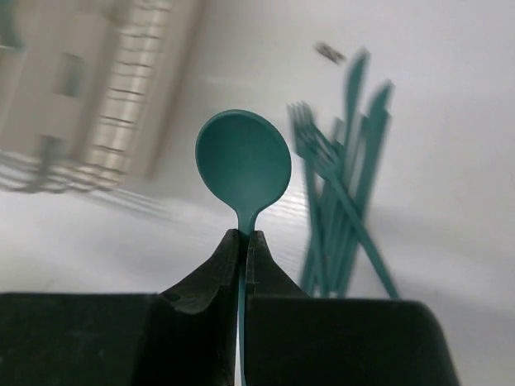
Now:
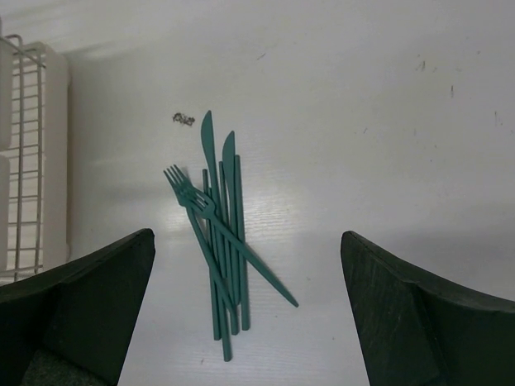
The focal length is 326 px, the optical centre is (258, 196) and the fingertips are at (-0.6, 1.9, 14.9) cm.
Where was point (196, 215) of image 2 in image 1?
[314, 170]
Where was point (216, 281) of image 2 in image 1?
[315, 251]
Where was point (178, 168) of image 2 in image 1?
[306, 107]
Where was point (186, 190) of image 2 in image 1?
[309, 136]
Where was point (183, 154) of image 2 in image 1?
[317, 92]
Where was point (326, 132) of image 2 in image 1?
out of view
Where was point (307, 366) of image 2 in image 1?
out of view
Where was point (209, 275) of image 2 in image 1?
[307, 242]
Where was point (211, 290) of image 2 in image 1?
[305, 259]
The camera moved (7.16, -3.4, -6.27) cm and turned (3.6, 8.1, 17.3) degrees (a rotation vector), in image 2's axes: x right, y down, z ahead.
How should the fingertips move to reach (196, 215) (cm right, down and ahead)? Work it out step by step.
Same point in image 1: (314, 170)
Lens distortion: small
With the camera's turn undone = (314, 170) rotated by (-3.6, -8.1, -17.3) degrees = (261, 182)
Parallax in x = 261 - 196 = 65 px
Pixels from centre = 261 - 258 = 3 px
Depth = (focal length × move right - pixels from centre × move ahead) / parallax = (326 × 7.16 - 3 × (-6.27)) / 65 = (2334.16 - (-18.81)) / 65 = 2352.97 / 65 = 36.2 cm
Right of the camera = (x - centre x) × depth / focal length = (196 - 258) × 36.2 / 326 = -6.9 cm
Down from the camera = (y - centre y) × depth / focal length = (215 - 196) × 36.2 / 326 = 2.1 cm
Offset = (right, down, depth) - fingertips = (-6.9, 2.1, 36.2) - (-0.6, 1.9, 14.9) = (-6.3, 0.2, 21.3) cm
Between the fingers? no
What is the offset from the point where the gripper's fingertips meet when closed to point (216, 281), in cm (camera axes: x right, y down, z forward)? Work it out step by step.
Same point in image 1: (315, 251)
Lens distortion: small
With the camera's turn undone = (315, 251) rotated by (-3.6, -8.1, -17.3) degrees = (286, 258)
Parallax in x = 286 - 216 = 70 px
Pixels from centre = 286 - 258 = 28 px
Depth = (focal length × move right - pixels from centre × move ahead) / parallax = (326 × 7.16 - 28 × (-6.27)) / 70 = (2334.16 - (-175.56)) / 70 = 2509.72 / 70 = 35.9 cm
Right of the camera = (x - centre x) × depth / focal length = (216 - 258) × 35.9 / 326 = -4.6 cm
Down from the camera = (y - centre y) × depth / focal length = (281 - 196) × 35.9 / 326 = 9.4 cm
Offset = (right, down, depth) - fingertips = (-4.6, 9.4, 35.9) - (-0.6, 1.9, 14.9) = (-4.0, 7.5, 21.0) cm
Between the fingers? no
